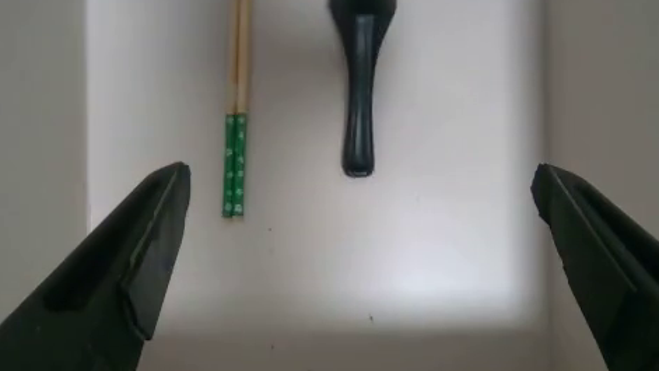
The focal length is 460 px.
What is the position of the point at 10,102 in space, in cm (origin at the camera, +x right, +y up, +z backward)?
(-17.3, 4.5, -24.5)

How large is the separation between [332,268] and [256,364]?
9.0 cm

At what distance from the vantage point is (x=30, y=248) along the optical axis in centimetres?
25.8

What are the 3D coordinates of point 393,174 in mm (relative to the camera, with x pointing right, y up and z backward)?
(45, 8, -316)

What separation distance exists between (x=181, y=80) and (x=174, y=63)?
0.01 metres

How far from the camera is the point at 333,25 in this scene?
0.31 m

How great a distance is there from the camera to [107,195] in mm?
322

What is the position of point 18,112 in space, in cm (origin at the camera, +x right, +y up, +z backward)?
(-17.3, 4.0, -25.1)

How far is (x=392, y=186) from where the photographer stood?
316 millimetres

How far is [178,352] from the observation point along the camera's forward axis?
32.7 centimetres

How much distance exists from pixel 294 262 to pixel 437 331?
11.2 cm

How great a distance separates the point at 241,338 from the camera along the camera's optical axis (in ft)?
1.07

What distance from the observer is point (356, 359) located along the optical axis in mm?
325

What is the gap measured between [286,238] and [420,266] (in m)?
0.10

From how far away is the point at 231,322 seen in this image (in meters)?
0.33

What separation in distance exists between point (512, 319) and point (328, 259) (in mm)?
136

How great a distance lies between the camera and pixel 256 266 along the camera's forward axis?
32.7 centimetres

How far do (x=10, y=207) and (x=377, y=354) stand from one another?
24.6 cm
